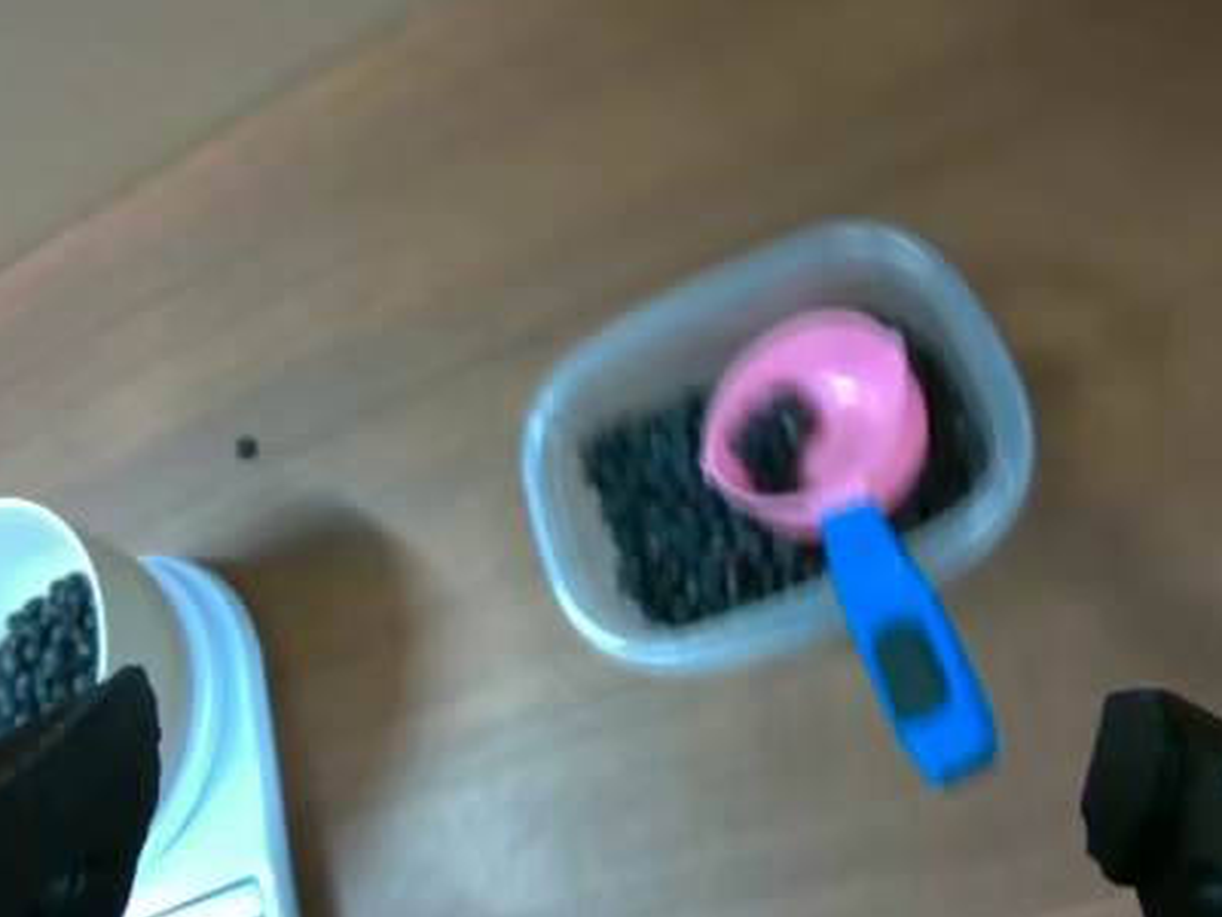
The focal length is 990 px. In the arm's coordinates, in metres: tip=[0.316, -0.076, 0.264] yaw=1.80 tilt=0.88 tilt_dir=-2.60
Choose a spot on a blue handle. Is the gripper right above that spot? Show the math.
Blue handle: at (933, 698)
Going straight down, the gripper lands at: (927, 771)
Gap right in the image ≈ 0.012 m
Gap up in the image ≈ 0.016 m
Image right, in the arm's axes = (cos(yaw), sin(yaw)) = (cos(1.80), sin(1.80)) = (-0.227, 0.974)
Image up, in the arm's axes = (-sin(yaw), cos(yaw)) = (-0.974, -0.227)
Move = gap right * image right + gap up * image up = 0.012 * (-0.227, 0.974) + 0.016 * (-0.974, -0.227) = (-0.018, 0.008) m
Goal = tip + move = (0.316, -0.076) + (-0.018, 0.008) = (0.298, -0.068) m
Distance to move = sqrt((-0.018)^2 + 0.008^2) = 0.01970 m
Lined up (within 0.02 m)? 0.01970 < 0.02, so yes
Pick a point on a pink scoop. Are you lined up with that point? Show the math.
Pink scoop: at (829, 356)
Going straight down, the gripper lands at: (927, 771)
Gap right in the image ≈ -0.016 m
Gap up in the image ≈ 0.136 m
Image right, in the arm's axes = (cos(yaw), sin(yaw)) = (cos(1.80), sin(1.80)) = (-0.227, 0.974)
Image up, in the arm's axes = (-sin(yaw), cos(yaw)) = (-0.974, -0.227)
Move = gap right * image right + gap up * image up = -0.016 * (-0.227, 0.974) + 0.136 * (-0.974, -0.227) = (-0.129, -0.046) m
Goal = tip + move = (0.316, -0.076) + (-0.129, -0.046) = (0.187, -0.122) m
Distance to move = sqrt((-0.129)^2 + (-0.046)^2) = 0.137 m
Lined up (within 0.02 m)? 0.137 >= 0.02, so no
